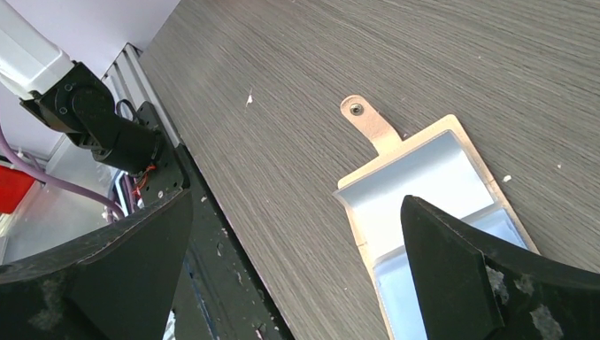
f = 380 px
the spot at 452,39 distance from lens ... 29.8 centimetres.
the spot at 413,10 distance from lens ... 33.1 centimetres.
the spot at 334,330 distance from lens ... 28.1 centimetres.
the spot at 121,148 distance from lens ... 44.3 centimetres.
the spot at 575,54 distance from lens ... 24.1 centimetres.
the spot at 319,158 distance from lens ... 34.0 centimetres.
